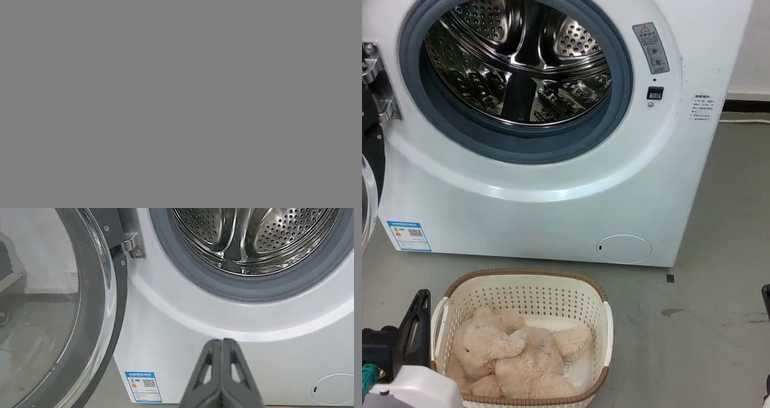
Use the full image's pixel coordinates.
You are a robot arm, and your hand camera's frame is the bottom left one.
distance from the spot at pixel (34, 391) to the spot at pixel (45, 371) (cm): 2.8
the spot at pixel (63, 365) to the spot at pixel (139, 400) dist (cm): 34.5
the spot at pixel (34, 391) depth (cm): 36.5
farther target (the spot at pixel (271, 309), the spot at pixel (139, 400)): spot at pixel (139, 400)
